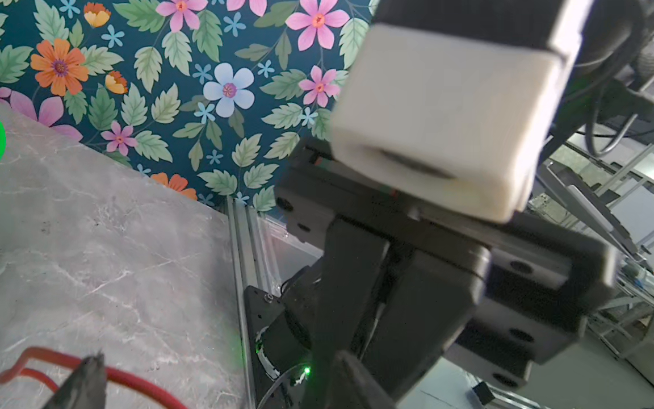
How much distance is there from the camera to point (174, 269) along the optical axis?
502 mm

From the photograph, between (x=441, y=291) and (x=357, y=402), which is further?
(x=441, y=291)

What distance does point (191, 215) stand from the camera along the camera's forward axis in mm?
608

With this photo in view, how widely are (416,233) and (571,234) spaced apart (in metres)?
0.046

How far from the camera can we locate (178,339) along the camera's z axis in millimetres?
428

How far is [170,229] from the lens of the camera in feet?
1.801

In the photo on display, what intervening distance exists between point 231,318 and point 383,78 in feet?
1.633

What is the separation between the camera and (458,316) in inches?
4.95

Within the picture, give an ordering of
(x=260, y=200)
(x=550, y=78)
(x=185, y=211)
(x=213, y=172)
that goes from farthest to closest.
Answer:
(x=260, y=200), (x=213, y=172), (x=185, y=211), (x=550, y=78)

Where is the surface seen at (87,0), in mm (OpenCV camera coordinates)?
(-352, -284, 471)

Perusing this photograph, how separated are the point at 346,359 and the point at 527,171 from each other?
55 mm

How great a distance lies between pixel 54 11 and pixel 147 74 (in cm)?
16.1

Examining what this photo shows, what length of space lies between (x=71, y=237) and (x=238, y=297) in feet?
0.807

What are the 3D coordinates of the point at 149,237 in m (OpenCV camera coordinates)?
(-0.253, 0.046, 0.507)

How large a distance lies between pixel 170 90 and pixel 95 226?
25.3 cm

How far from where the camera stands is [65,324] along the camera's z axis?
337 mm

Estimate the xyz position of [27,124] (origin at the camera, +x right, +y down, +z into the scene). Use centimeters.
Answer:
(-43.9, -10.8, 46.5)

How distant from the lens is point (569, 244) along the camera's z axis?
0.139 m

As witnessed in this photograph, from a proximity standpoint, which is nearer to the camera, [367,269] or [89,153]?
[367,269]

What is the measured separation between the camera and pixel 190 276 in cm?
51.4

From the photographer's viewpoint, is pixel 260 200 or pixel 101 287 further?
pixel 260 200

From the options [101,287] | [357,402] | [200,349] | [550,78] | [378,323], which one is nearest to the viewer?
[550,78]

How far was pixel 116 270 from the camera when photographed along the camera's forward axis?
16.76 inches
